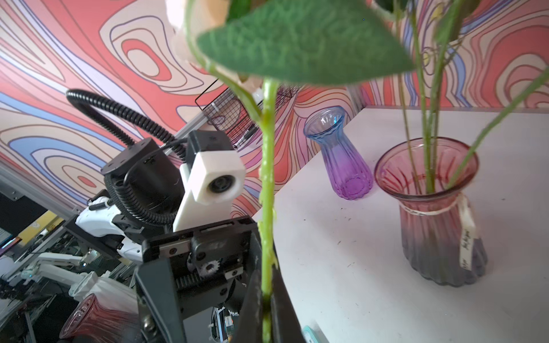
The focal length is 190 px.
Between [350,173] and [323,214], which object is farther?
[323,214]

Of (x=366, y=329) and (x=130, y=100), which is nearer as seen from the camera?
(x=366, y=329)

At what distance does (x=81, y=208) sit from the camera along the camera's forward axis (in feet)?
1.952

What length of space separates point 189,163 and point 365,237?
0.437 meters

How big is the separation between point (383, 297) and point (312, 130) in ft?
1.134

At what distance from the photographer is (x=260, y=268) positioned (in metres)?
0.166

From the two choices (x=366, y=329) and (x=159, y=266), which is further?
(x=366, y=329)

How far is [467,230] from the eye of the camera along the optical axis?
0.224 m

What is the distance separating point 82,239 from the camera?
1.246 feet

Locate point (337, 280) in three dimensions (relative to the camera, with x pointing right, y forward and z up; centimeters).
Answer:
(15.7, 40.6, -21.9)

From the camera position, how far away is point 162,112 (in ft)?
1.966

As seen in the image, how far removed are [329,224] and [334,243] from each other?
55 millimetres

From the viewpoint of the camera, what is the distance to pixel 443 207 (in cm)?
22.7

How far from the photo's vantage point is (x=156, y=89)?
577 mm

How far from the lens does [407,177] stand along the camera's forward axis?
0.279 meters

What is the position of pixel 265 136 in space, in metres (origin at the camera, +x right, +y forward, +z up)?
(0.001, 0.069, 0.012)

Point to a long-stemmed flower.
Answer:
(267, 190)

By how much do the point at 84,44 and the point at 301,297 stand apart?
2.603 ft
